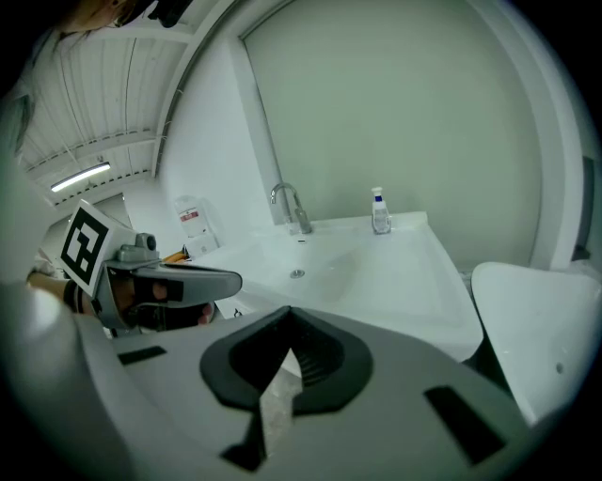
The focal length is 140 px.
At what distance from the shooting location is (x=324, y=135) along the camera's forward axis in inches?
24.33

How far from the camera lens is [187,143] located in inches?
43.66

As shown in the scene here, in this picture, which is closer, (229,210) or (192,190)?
(229,210)

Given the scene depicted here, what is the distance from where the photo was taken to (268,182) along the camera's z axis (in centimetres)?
80.3

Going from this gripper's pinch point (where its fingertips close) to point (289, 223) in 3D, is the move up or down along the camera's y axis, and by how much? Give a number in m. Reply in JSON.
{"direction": "up", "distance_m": 0.136}

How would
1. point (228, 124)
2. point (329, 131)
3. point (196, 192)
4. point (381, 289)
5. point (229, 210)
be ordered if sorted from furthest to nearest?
point (196, 192)
point (229, 210)
point (228, 124)
point (329, 131)
point (381, 289)

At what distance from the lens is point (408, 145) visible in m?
0.440

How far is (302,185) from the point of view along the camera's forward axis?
800mm

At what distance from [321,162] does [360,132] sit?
0.242 meters

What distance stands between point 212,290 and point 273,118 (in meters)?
1.000

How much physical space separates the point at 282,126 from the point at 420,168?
760 mm

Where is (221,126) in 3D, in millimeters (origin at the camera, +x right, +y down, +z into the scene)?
(-538, -802, 770)

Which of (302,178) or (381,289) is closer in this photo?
(381,289)

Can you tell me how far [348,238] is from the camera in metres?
0.508

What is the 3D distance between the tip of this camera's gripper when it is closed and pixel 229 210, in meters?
1.142

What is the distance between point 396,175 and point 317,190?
0.405 metres

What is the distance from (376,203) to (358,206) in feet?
0.803

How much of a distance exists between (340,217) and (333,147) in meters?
0.362

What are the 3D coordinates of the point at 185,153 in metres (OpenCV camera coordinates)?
(-1.251, -0.964, 1.192)

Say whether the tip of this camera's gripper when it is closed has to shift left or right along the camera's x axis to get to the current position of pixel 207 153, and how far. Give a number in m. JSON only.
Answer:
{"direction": "left", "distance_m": 0.752}

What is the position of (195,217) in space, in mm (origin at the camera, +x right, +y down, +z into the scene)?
(-1064, -231, 1276)

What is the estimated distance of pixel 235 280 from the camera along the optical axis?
134 millimetres

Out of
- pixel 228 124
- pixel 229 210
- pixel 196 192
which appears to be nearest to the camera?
pixel 228 124

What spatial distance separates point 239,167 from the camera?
82.5cm

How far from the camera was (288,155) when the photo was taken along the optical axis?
2.522 ft

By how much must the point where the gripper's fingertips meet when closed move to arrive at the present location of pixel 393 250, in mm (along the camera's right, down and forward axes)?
(259, -25, 225)
